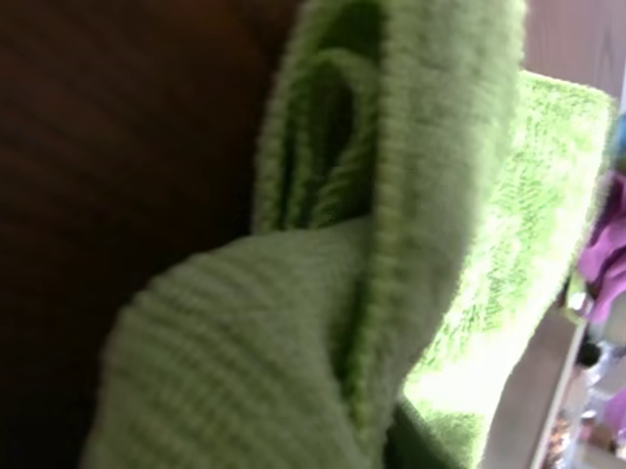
* **the point at (601, 347) rearward offset from the point at (230, 60):** 1.134 m
* **depth of the point at (179, 246):** 0.068 m
* **the point at (274, 65) observed depth:** 0.074 m
* **the point at (330, 137) depth (from camera):** 0.080 m
* **the point at (445, 192) observed depth:** 0.070 m
* **camera depth of the point at (397, 147):** 0.067 m
* **the point at (179, 246) to the point at (330, 137) dist:** 0.034 m
